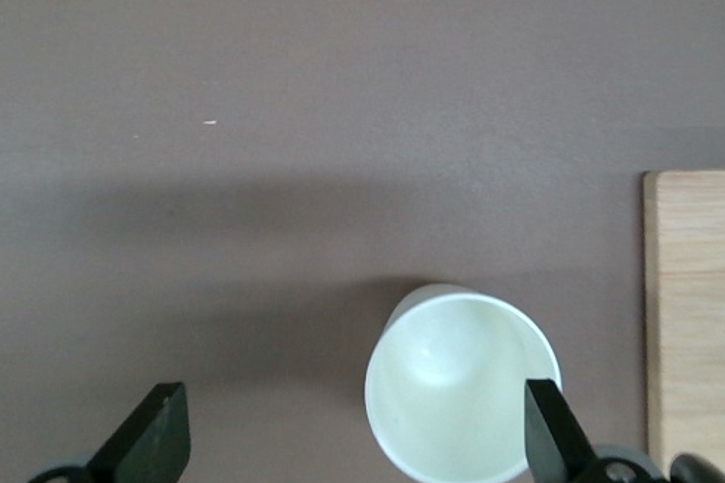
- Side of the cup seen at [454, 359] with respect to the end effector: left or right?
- right
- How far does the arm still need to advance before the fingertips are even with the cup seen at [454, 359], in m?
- approximately 0.126 m
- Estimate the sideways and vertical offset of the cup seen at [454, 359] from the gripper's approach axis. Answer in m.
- 0.043 m to the right, then 0.047 m down
